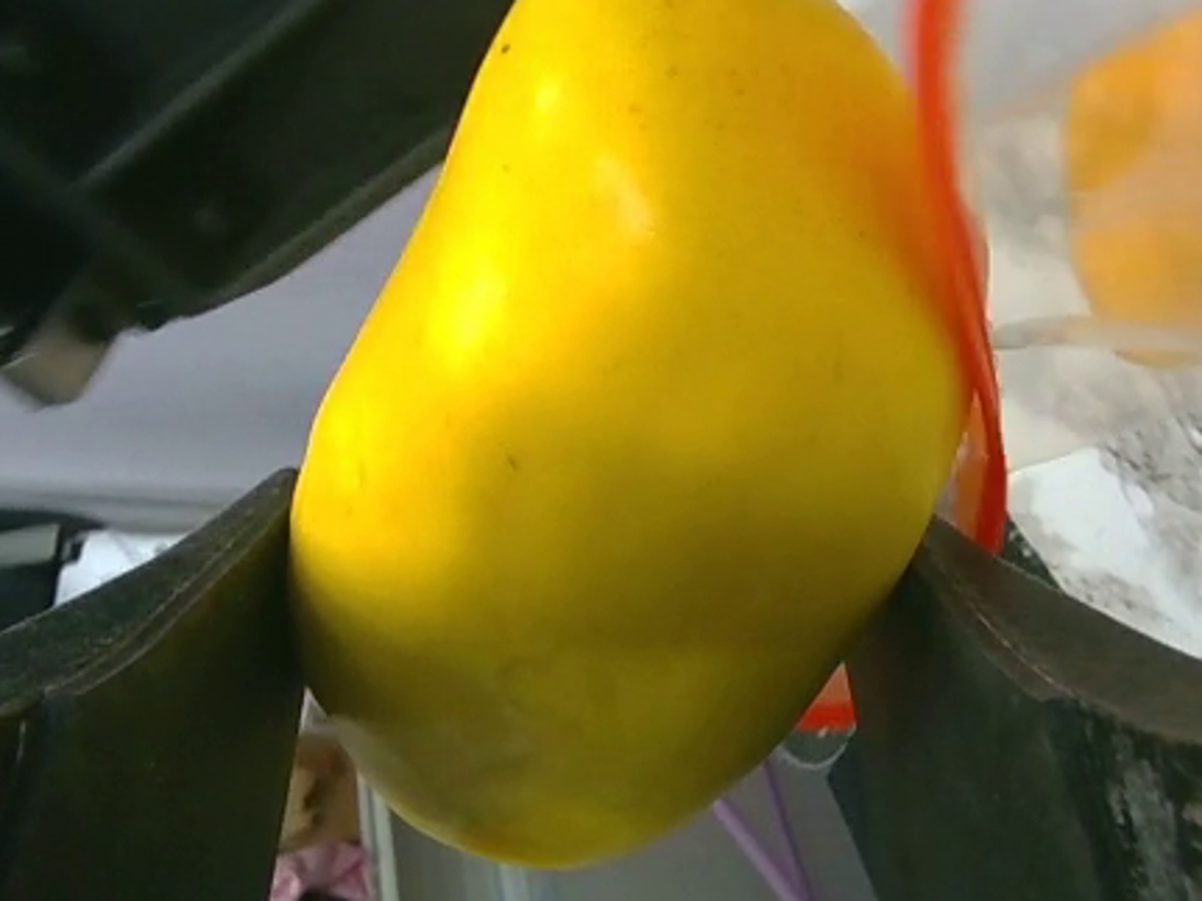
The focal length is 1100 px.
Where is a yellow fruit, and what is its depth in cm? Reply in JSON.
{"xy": [626, 372], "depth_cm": 9.0}
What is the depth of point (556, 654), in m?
0.101
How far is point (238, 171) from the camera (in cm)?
14.2
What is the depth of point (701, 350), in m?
0.090
